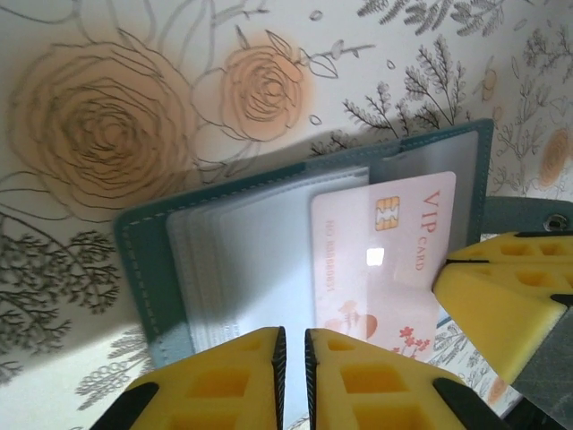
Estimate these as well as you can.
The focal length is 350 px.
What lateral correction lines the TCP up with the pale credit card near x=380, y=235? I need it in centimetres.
2.9 right
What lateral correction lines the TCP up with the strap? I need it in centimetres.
10.3 right
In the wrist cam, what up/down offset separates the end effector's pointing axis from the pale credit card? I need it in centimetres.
1.4 up
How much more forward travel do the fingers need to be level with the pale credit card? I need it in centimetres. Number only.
3.5
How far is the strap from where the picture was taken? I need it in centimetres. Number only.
16.8
